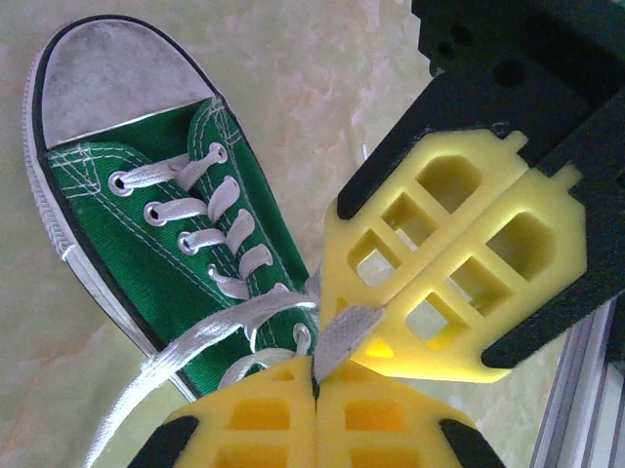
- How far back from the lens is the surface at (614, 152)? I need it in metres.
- 0.066m
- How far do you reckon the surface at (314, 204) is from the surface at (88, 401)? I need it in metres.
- 0.146m
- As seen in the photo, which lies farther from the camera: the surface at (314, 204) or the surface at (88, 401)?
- the surface at (314, 204)
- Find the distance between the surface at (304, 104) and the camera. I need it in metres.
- 0.242m
